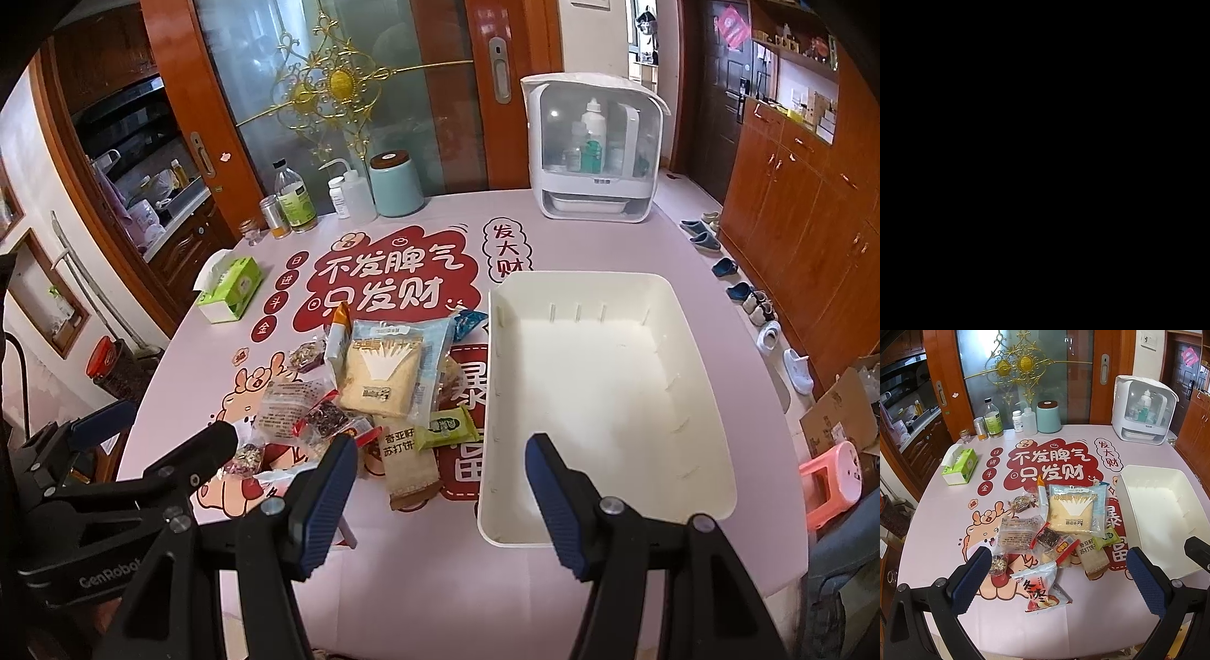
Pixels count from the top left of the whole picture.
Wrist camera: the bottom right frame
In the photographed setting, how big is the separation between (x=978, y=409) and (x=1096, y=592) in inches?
34.96

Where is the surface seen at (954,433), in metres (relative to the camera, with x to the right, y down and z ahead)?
(-0.530, -0.358, 0.778)

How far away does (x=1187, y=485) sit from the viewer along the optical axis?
35.4 cm

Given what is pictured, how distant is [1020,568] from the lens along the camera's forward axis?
1.112 ft

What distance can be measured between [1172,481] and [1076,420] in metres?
0.566

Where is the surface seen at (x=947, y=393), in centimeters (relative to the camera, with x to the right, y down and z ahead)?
(-50.8, -51.8, 58.8)

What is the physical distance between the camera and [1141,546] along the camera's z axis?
0.261 meters

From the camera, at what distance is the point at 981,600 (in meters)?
0.287

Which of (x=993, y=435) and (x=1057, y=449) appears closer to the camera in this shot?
(x=1057, y=449)

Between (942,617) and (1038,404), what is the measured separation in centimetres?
73.6

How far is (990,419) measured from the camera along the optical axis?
0.637m

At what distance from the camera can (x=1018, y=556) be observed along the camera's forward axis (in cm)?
35.6

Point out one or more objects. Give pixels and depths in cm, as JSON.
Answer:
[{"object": "red-and-white bag", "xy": [1039, 590], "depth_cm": 25.5}, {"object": "snacks", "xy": [1056, 527], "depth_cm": 36.2}]

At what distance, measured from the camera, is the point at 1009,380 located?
601mm

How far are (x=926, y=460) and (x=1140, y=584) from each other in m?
1.793

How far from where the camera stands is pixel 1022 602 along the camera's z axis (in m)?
0.285

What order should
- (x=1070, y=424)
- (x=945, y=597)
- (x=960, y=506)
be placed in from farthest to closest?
(x=1070, y=424), (x=960, y=506), (x=945, y=597)

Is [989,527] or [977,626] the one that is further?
[989,527]
